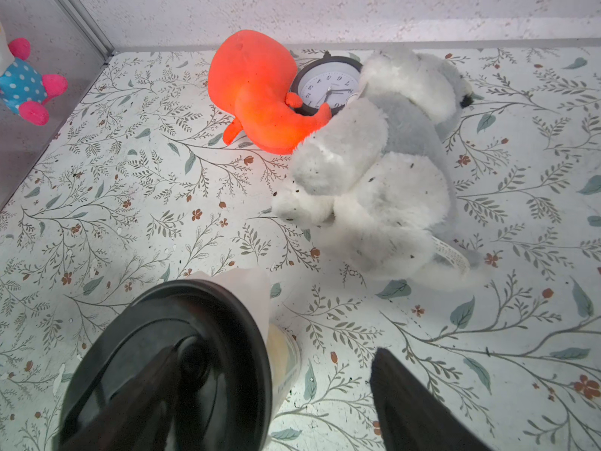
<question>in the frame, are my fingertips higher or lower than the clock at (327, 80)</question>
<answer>lower</answer>
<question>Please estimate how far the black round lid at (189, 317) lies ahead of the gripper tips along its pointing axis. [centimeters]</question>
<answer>1.8 cm</answer>
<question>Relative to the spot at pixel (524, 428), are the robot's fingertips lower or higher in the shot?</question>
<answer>higher</answer>
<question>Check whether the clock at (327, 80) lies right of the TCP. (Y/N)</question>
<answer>Y</answer>
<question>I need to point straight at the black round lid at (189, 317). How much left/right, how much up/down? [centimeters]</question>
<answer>left: 3.8 cm, then up: 0.4 cm</answer>
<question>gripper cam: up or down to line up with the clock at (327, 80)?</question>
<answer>up</answer>
